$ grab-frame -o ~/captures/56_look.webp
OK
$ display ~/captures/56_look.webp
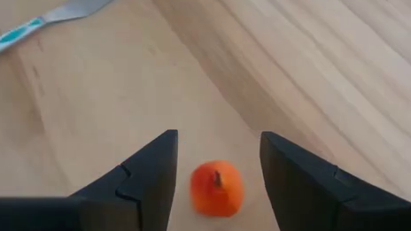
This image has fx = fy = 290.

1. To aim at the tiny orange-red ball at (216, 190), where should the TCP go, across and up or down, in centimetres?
0.1 left and 4.0 down
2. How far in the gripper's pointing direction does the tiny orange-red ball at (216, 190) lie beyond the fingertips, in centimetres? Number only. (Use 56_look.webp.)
2.1
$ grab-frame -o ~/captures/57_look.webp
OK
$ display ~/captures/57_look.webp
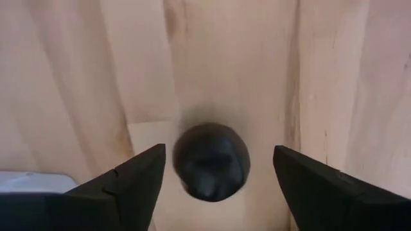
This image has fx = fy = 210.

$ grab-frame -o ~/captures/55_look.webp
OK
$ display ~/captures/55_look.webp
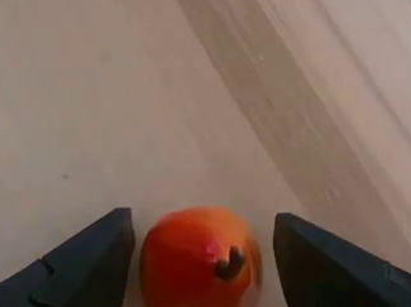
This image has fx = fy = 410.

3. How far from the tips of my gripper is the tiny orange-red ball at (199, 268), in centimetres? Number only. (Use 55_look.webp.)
2.3
